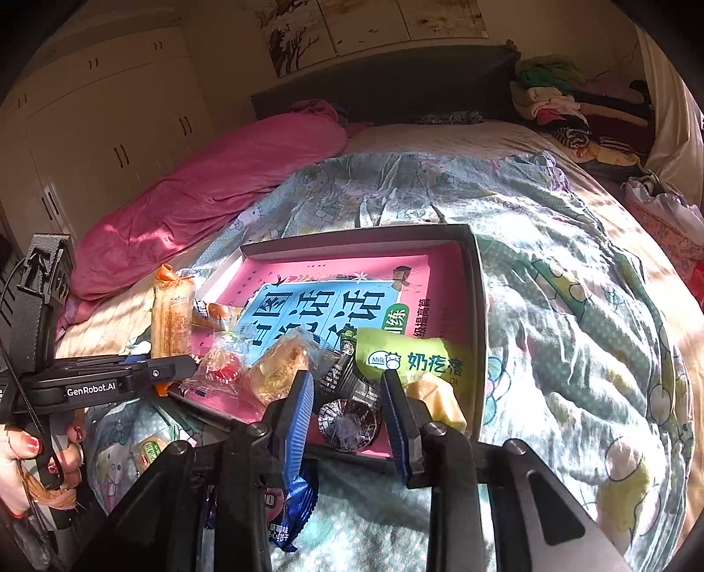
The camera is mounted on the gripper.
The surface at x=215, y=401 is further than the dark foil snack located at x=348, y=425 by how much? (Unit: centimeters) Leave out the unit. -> 5.7
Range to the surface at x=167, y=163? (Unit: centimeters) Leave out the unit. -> 185.6
